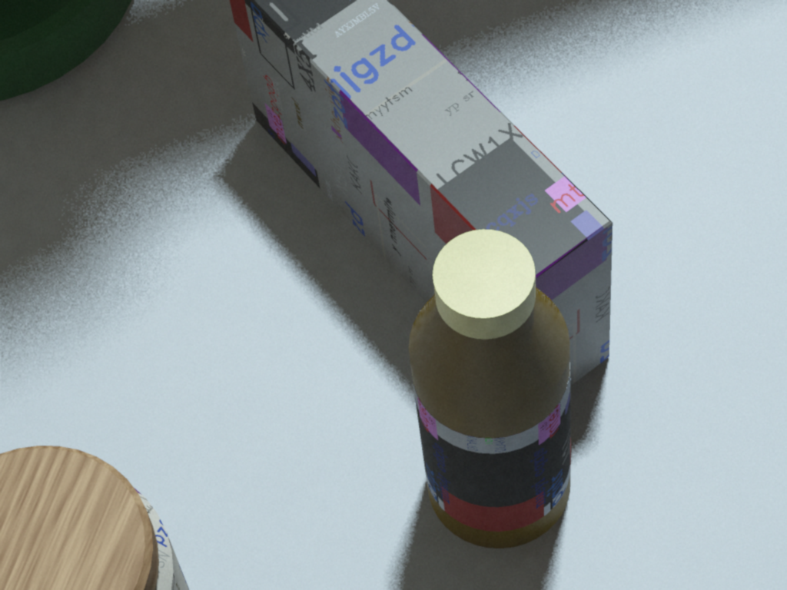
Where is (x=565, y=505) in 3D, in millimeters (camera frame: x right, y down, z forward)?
(60, 73, 783)

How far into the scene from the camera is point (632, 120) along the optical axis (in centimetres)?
86.1

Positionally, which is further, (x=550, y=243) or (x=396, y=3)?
(x=396, y=3)

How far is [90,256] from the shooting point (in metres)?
0.848

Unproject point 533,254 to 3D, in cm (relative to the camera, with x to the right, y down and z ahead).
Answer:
(4.5, -1.3, 72.5)

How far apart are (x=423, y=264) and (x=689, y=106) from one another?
0.134 m

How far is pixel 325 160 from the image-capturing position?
0.826 meters

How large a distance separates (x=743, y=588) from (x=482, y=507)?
0.095 m

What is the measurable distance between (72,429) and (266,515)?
0.261 feet

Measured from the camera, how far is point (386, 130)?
753 mm

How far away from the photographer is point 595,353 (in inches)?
31.48

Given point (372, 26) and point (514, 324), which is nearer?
point (514, 324)

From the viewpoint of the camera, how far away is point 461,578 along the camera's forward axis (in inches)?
30.47

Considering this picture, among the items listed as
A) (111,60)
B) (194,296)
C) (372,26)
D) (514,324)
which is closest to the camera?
(514,324)

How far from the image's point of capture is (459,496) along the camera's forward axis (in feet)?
2.455

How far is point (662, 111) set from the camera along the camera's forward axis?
862 mm

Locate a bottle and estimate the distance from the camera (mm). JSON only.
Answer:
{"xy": [493, 393], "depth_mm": 684}

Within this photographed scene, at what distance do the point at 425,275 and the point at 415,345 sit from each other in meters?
0.112
